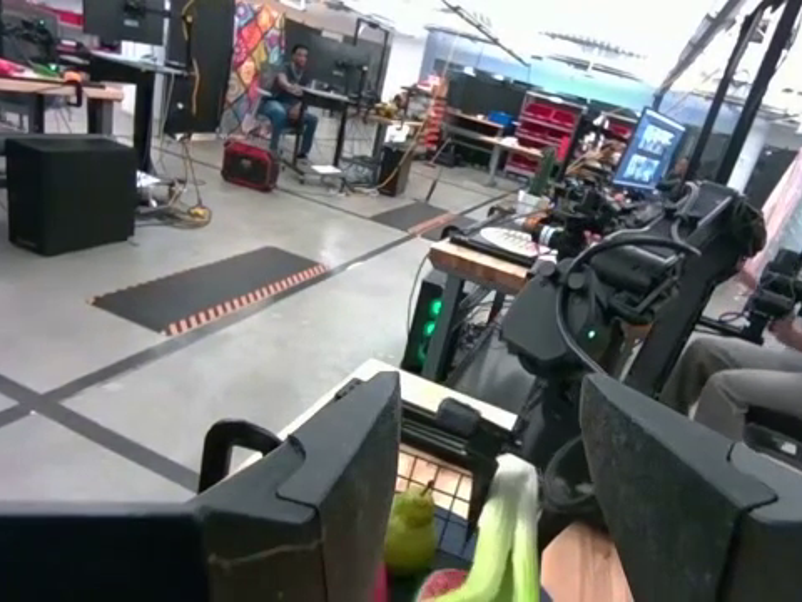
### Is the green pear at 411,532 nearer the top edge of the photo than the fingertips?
no

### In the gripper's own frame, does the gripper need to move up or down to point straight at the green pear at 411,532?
down

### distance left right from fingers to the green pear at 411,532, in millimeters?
48 mm left

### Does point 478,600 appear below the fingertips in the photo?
yes

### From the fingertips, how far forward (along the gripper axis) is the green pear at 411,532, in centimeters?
30.6 cm

